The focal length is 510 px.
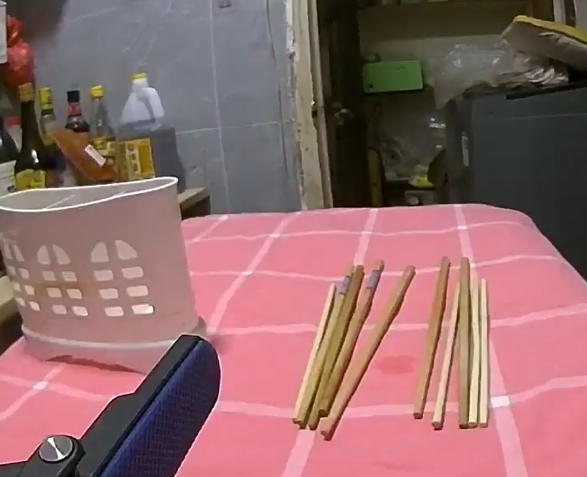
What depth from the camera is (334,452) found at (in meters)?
0.248

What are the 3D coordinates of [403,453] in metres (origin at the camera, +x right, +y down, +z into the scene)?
(0.049, 0.108, 0.236)

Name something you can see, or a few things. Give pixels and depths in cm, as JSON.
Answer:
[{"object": "holder", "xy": [94, 276], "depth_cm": 34.6}]

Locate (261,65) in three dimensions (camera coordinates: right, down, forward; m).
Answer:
(-0.073, -0.340, 0.986)

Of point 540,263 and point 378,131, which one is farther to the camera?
point 378,131

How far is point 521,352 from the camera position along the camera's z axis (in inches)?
11.82

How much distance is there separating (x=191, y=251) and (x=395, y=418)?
36.3 cm

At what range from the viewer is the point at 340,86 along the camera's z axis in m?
1.696

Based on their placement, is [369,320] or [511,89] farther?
[511,89]

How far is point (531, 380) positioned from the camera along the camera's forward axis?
266 mm

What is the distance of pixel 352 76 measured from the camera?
5.669 ft

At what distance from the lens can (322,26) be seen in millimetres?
1059

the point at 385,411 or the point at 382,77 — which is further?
the point at 382,77

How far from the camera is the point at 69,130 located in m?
0.989

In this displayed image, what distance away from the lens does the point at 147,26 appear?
40.05 inches

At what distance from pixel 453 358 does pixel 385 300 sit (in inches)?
4.37

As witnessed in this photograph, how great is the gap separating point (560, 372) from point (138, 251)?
28.0 cm

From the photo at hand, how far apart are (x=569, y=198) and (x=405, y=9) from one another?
1.248 metres
